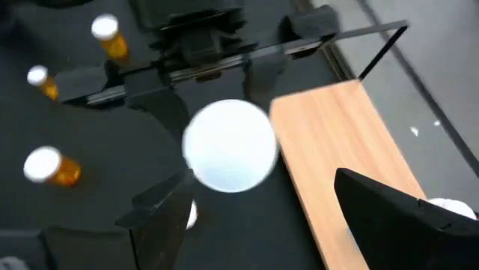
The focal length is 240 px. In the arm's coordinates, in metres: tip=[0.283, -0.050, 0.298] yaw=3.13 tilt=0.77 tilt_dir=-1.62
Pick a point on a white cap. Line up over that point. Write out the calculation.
White cap: at (43, 160)
Spot straight below the gripper: (261, 181)
Gap right in the image ≈ -0.287 m
Gap up in the image ≈ 0.078 m
Image right, in the arm's axes = (cos(yaw), sin(yaw)) = (cos(3.13), sin(3.13)) = (-1.000, 0.012)
Image up, in the arm's axes = (-sin(yaw), cos(yaw)) = (-0.012, -1.000)
Move = gap right × image right + gap up × image up = -0.287 × (-1.000, 0.012) + 0.078 × (-0.012, -1.000) = (0.286, -0.081) m
New position = tip + move = (0.283, -0.050) + (0.286, -0.081) = (0.569, -0.131) m
Length of the move = √(0.286² + (-0.081)²) = 0.297 m
Lined up before the move (within 0.02 m)? 0.297 ≥ 0.02, so no
